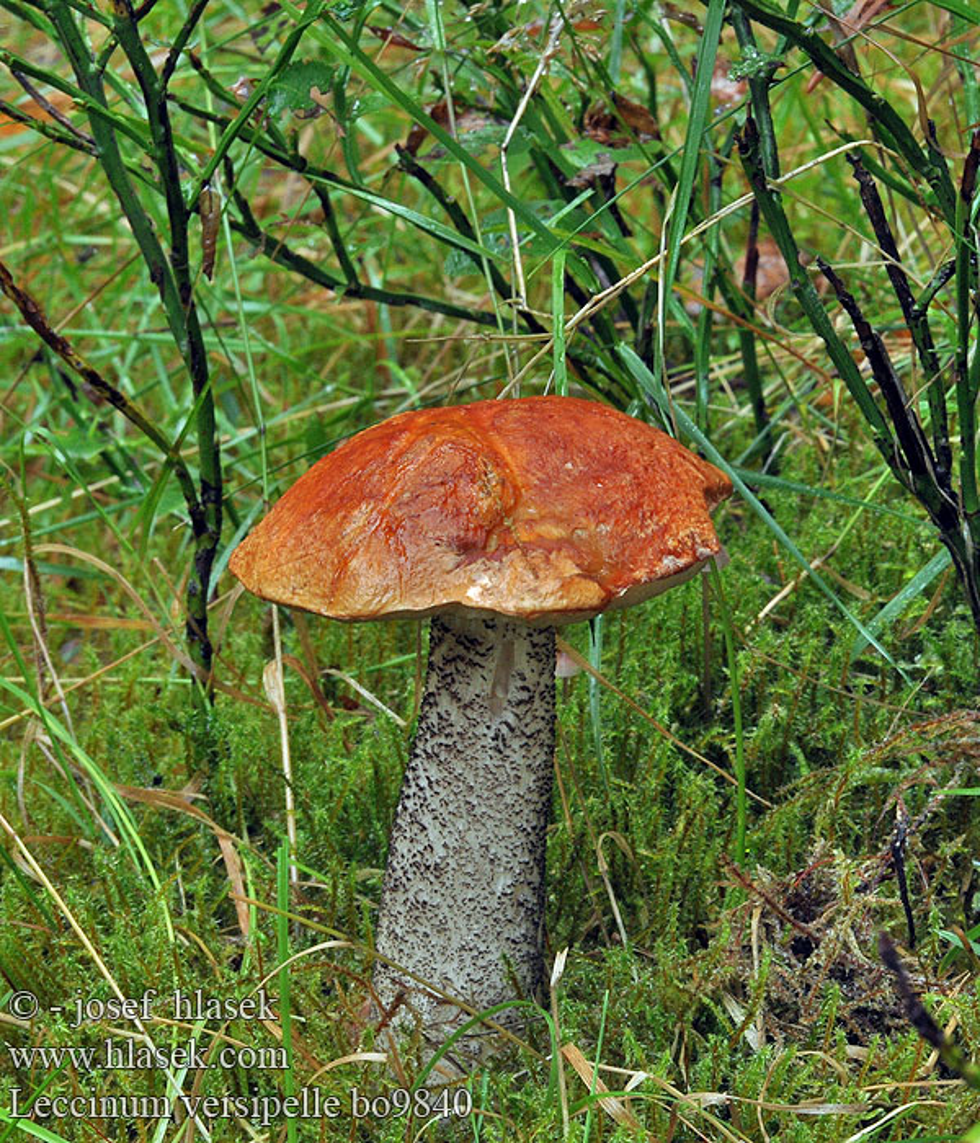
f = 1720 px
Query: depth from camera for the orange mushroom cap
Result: 41.5 cm.
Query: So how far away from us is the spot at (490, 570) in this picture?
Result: 40.9 cm.
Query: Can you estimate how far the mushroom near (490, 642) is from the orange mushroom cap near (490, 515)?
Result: 6.1 cm.
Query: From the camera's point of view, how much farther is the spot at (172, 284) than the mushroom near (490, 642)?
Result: 8.2 cm.
